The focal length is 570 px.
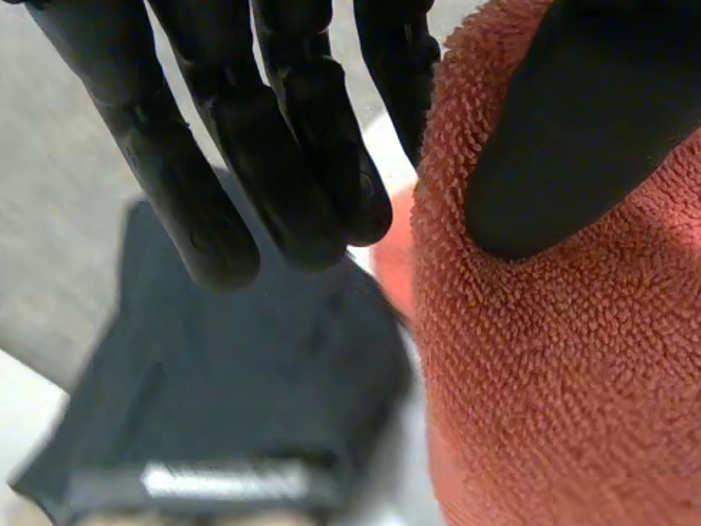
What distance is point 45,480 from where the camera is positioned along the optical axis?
16.03 inches

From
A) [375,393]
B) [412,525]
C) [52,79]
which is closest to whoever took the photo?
[412,525]

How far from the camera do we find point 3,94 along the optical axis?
1.942 ft

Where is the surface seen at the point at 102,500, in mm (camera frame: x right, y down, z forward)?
(-110, 106, 252)

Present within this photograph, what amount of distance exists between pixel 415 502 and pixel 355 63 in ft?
1.887

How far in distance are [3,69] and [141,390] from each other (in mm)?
470

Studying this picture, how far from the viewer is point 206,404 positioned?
0.264 metres

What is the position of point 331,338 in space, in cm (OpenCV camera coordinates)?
(-0.9, 3.7, 27.8)

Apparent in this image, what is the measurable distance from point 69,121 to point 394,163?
35.7 centimetres

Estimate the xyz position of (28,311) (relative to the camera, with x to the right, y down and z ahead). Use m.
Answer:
(-0.369, 0.056, 0.655)

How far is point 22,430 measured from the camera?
573 millimetres

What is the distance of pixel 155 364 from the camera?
292 millimetres

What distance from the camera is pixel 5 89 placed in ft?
1.941

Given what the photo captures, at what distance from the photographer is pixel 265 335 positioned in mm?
280

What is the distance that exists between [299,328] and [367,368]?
3.9cm

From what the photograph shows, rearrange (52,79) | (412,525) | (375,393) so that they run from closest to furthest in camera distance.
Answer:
(412,525) → (375,393) → (52,79)

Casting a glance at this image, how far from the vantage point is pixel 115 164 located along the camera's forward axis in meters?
0.641

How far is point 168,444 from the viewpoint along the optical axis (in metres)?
0.256

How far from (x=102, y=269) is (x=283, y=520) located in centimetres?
52.4

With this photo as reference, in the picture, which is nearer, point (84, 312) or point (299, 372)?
point (299, 372)

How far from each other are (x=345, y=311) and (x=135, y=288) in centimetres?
12.7

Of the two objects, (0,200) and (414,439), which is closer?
(414,439)

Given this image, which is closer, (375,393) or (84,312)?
(375,393)
